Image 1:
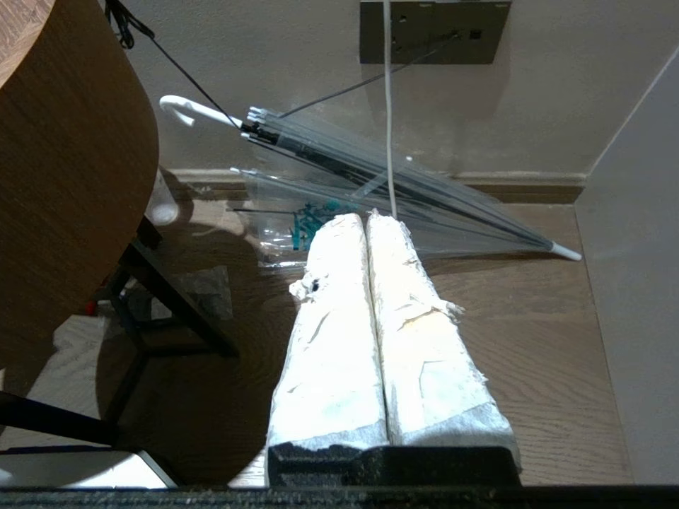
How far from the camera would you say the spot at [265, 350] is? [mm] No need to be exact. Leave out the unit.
753
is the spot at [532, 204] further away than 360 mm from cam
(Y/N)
Y
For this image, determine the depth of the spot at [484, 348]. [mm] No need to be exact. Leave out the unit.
750
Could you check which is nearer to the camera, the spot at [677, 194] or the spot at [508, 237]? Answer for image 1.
spot at [677, 194]
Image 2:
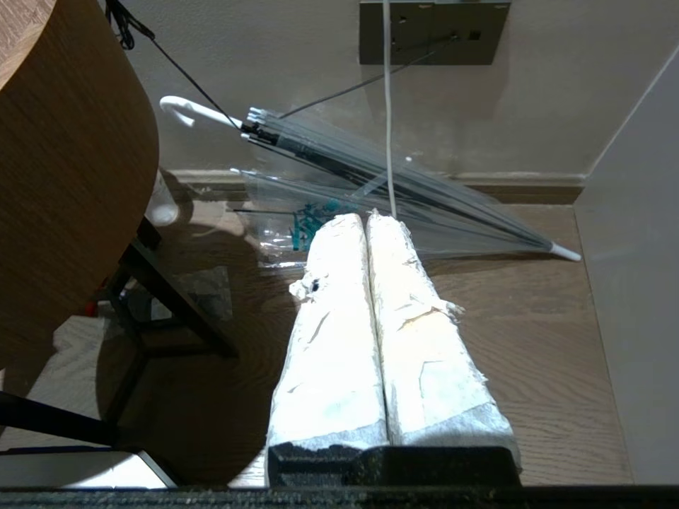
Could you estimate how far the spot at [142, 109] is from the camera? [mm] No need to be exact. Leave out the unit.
378
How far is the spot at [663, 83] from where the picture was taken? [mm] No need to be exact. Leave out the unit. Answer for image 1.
596
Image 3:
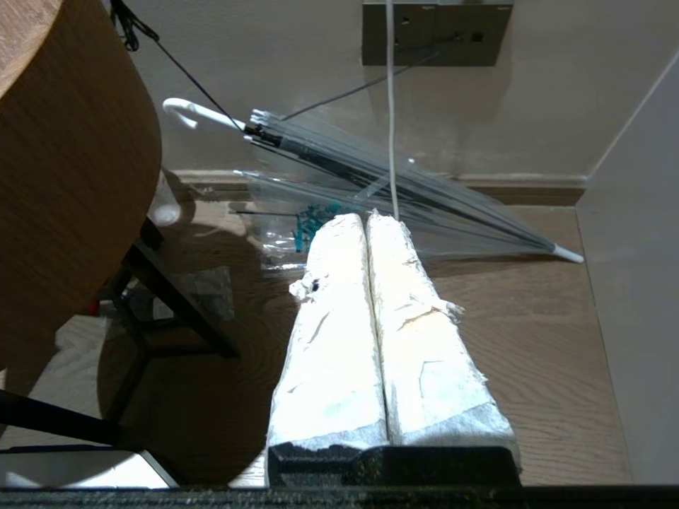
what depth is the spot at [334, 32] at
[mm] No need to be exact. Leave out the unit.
572
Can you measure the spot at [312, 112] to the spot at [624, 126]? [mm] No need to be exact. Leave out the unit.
470
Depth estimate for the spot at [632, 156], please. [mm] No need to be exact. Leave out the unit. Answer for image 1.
666
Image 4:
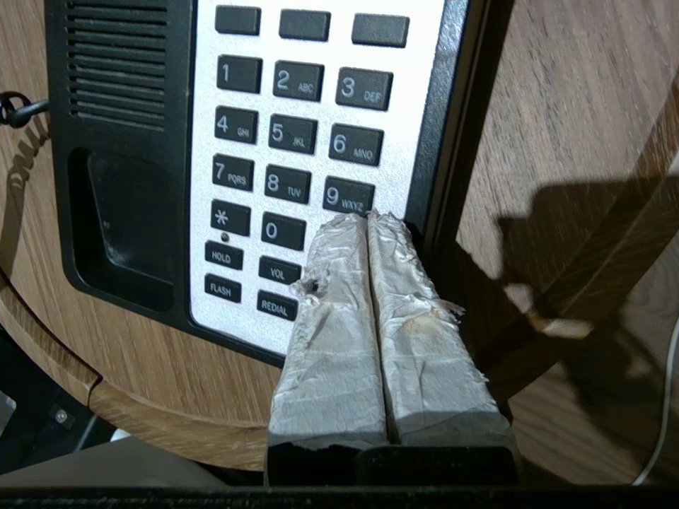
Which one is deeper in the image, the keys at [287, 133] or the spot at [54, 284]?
spot at [54, 284]
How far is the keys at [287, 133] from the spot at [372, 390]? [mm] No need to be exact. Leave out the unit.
87
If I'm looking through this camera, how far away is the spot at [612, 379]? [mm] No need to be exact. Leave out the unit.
687
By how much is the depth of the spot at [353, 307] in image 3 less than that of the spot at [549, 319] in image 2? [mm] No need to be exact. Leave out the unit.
676
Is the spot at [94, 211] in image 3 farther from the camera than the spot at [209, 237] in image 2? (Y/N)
N
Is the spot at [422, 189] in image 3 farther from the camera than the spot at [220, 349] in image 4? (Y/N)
Y
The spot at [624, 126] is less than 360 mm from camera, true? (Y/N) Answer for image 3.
N
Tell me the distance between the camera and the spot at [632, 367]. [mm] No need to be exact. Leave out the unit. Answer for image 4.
672
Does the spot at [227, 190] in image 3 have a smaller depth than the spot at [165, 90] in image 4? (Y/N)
N
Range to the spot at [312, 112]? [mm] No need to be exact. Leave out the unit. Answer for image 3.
696
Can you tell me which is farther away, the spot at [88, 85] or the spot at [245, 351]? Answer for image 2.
spot at [245, 351]
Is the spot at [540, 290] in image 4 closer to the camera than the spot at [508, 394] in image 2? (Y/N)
Y
